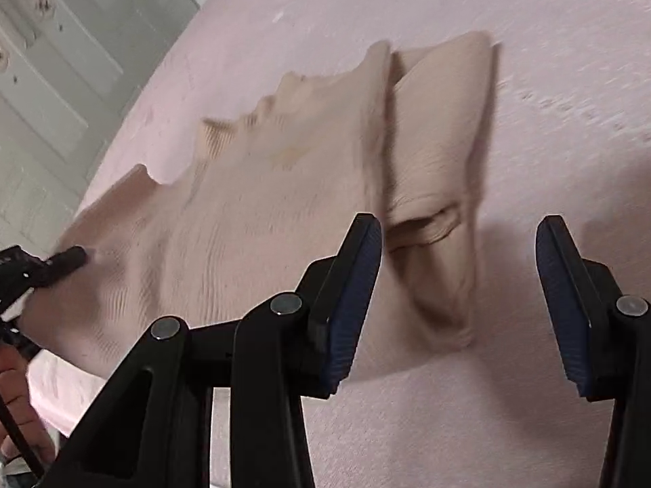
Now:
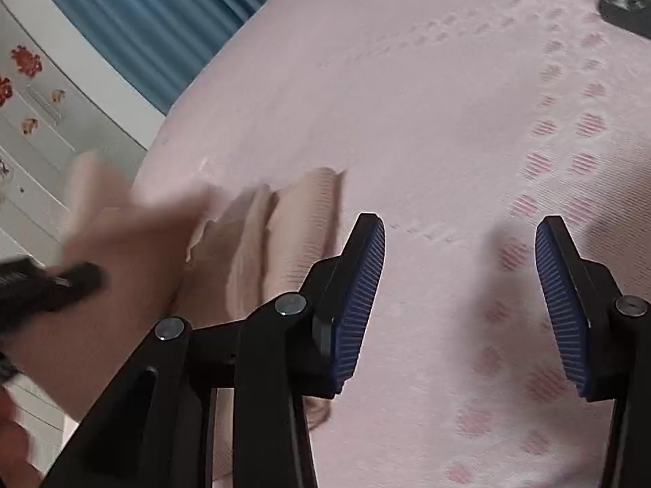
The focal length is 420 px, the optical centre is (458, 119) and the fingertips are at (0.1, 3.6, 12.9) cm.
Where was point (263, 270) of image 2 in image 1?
[391, 136]
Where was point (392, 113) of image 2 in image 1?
out of view
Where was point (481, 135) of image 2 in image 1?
out of view
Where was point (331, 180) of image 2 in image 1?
[488, 49]
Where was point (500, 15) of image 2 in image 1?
out of view
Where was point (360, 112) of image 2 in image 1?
out of view
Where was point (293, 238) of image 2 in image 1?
[441, 102]
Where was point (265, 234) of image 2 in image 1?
[391, 96]
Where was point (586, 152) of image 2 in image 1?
out of view
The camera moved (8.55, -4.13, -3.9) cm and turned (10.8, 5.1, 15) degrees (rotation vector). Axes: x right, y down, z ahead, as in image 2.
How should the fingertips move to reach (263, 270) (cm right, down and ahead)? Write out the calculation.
Same point in image 1: (391, 136)
Lens distortion: too large to triangulate
Estimated depth ≈ 25.3 cm
Right of the camera ≈ -13.3 cm
Down from the camera ≈ 10.3 cm
From the fingertips = (right, down, depth) - fingertips = (-13.3, 10.3, 25.3) - (0.1, 3.6, 12.9) = (-13.4, 6.7, 12.4) cm
Is that point where the fingertips would close? no
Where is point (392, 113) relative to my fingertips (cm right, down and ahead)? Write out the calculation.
Same point in image 1: out of view, so can't triangulate
Estimated depth ≈ 33.8 cm
Right of the camera = (x - centre x) · depth / focal length = (392 - 458) · 33.8 / 420 = -5.3 cm
Down from the camera = (y - centre y) · depth / focal length = (113 - 119) · 33.8 / 420 = -0.5 cm
From the fingertips = (right, down, depth) - fingertips = (-5.3, -0.5, 33.8) - (0.1, 3.6, 12.9) = (-5.4, -4.1, 20.9) cm
Is that point where the fingertips would close? no
